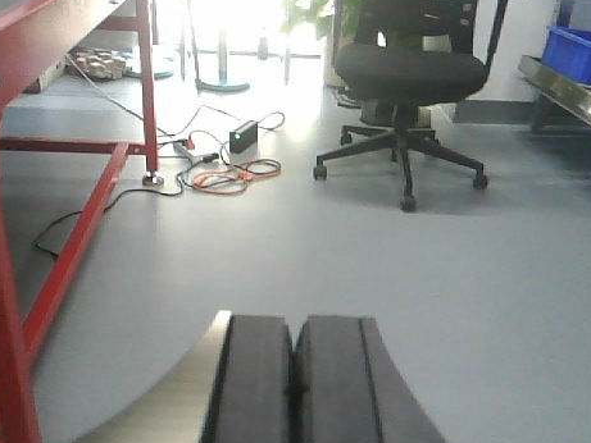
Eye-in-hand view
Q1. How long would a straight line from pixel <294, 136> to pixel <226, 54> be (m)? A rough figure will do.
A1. Just about 0.80 meters.

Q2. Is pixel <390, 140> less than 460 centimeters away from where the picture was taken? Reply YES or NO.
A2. YES

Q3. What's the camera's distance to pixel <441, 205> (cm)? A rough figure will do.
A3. That's 221 centimeters.

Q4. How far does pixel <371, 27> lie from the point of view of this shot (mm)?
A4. Depth: 2430 millimeters.

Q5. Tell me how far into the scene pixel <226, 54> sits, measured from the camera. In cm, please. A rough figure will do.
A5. Estimated at 325 centimeters.

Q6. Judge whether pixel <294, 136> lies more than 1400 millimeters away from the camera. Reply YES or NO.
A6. YES

